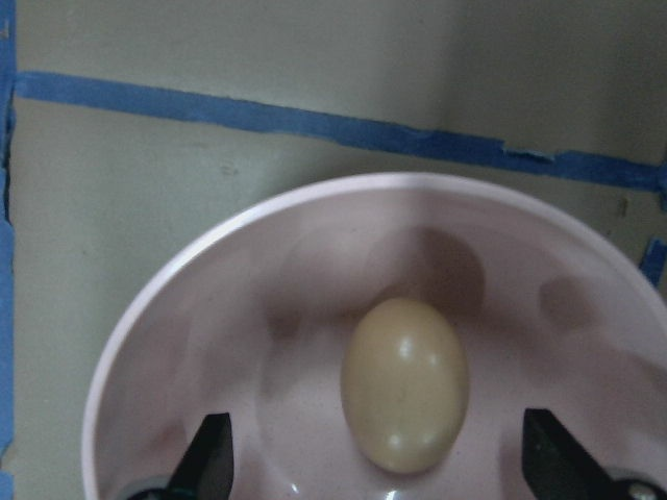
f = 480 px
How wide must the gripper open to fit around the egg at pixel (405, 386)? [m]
0.040 m
